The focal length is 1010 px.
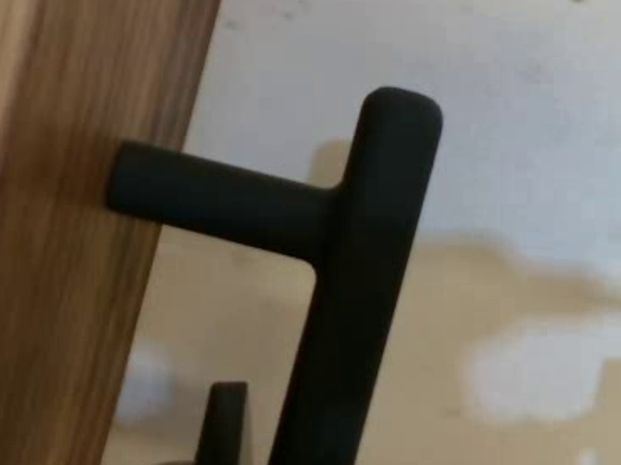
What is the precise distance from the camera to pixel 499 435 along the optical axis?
244 millimetres

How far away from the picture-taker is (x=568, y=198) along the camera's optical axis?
24.3cm

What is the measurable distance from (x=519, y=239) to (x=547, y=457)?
5.2 cm

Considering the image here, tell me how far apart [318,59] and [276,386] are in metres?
0.081

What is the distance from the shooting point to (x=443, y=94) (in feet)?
0.808

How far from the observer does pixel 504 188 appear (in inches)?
9.63

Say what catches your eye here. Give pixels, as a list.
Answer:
- black bar handle [356, 316]

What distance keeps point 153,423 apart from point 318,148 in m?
0.080

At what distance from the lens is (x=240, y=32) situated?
252 mm

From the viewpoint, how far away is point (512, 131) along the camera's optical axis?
24.5 centimetres

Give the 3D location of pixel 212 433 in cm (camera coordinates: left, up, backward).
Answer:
(1.5, -3.0, -15.1)

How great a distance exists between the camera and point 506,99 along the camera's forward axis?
0.245 m

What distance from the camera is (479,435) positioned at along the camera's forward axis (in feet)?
0.802

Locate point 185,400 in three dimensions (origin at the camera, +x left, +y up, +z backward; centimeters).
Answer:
(3.1, -4.2, -25.2)
